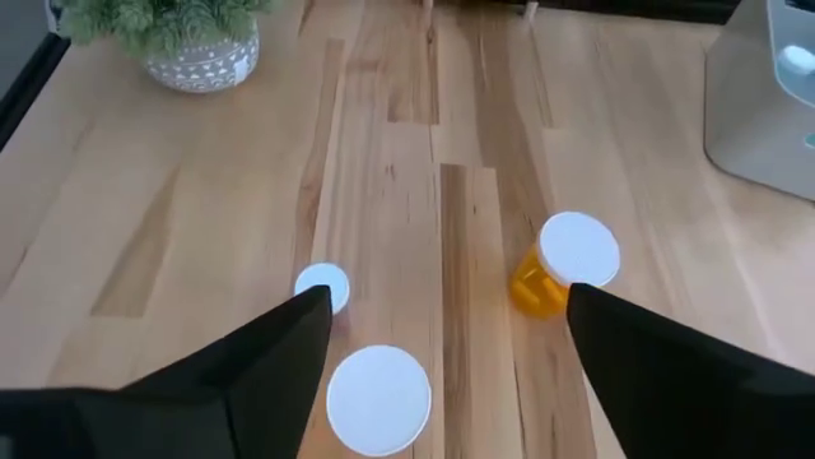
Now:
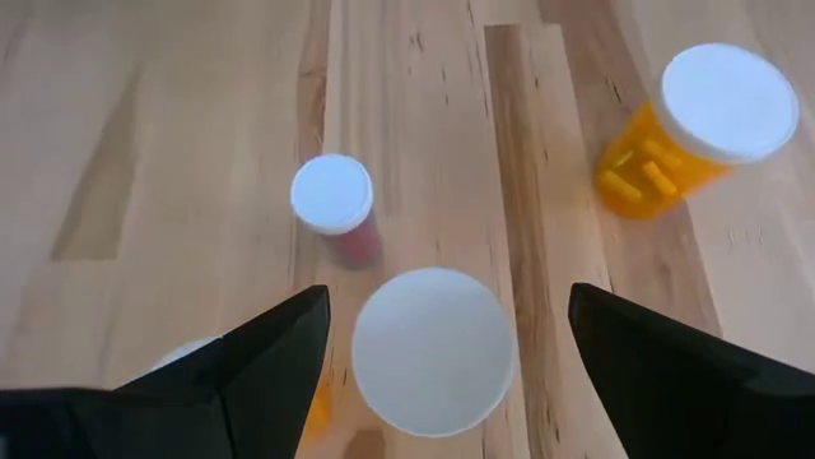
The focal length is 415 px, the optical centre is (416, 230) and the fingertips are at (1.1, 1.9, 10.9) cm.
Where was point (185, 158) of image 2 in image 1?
[206, 243]
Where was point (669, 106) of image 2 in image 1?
[545, 250]
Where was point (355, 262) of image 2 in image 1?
[334, 335]
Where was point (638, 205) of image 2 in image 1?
[537, 308]
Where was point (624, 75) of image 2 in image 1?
[537, 212]
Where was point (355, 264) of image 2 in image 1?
[333, 337]
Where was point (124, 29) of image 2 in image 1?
[168, 139]
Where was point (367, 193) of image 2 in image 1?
[346, 289]
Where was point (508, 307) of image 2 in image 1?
[439, 377]
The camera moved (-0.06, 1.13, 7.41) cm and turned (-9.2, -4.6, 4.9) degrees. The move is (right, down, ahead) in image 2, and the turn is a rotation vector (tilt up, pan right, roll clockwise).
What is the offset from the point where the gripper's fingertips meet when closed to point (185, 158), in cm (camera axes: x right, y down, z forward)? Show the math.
Same point in image 1: (206, 243)
Lens distortion: small
Without the rotation = (206, 243) rotated by (9.2, 4.6, -4.9) degrees = (244, 193)
Disparity in x = 244 - 185 = 59 px
Pixels from centre = 244 - 416 = -172 px
Depth = (focal length * move right - pixels from centre * move ahead) / disparity = (415 * (-0.06) - (-172) * 7.41) / 59 = (-24.9 - (-1274.52)) / 59 = 1249.62 / 59 = 21.2 cm
Right of the camera: about -12.0 cm
Down from the camera: about -3.7 cm
From the fingertips = (right, down, depth) - fingertips = (-12.0, -3.7, 21.2) - (1.1, 1.9, 10.9) = (-13.1, -5.6, 10.3) cm
Would closing now pinch that exact spot? no
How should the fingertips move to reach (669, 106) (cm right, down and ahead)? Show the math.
Same point in image 1: (545, 250)
Lens distortion: small
Without the rotation = (545, 250) rotated by (9.2, 4.6, -4.9) degrees = (582, 170)
Disparity in x = 582 - 669 = -87 px
Pixels from centre = 582 - 416 = 166 px
Depth = (focal length * move right - pixels from centre * move ahead) / disparity = (415 * (-0.06) - 166 * 7.41) / (-87) = (-24.9 - 1230.06) / (-87) = -1254.96 / (-87) = 14.4 cm
Right of the camera = (x - centre x) * depth / focal length = (669 - 416) * 14.4 / 415 = 8.8 cm
Down from the camera = (y - centre y) * depth / focal length = (106 - 230) * 14.4 / 415 = -4.3 cm
From the fingertips = (right, down, depth) - fingertips = (8.8, -4.3, 14.4) - (1.1, 1.9, 10.9) = (7.7, -6.2, 3.5) cm
Would closing now pinch that exact spot? no
